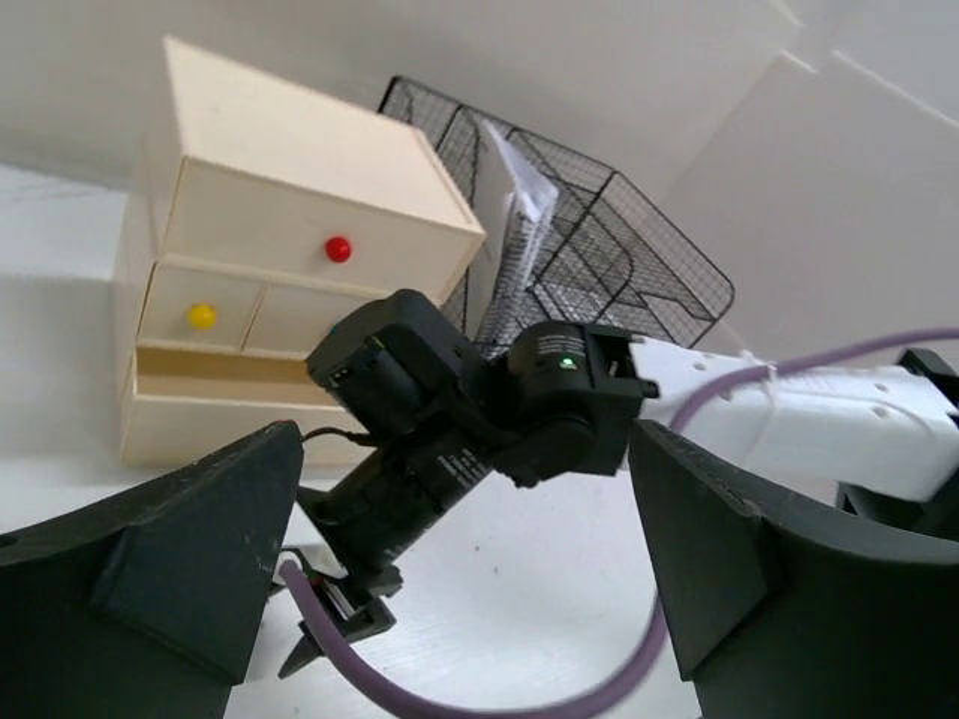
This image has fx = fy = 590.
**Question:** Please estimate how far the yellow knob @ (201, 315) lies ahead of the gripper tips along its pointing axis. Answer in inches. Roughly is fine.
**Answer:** Still 8 inches.

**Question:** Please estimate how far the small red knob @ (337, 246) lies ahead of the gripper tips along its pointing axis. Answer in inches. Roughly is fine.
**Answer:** Still 10 inches.

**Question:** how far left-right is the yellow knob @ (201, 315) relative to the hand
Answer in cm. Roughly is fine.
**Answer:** Around 20 centimeters left.

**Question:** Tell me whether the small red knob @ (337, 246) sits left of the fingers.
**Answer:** yes

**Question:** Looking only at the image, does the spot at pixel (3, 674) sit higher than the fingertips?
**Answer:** No.

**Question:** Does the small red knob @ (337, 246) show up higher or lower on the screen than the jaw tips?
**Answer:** The small red knob @ (337, 246) is higher in the shot.

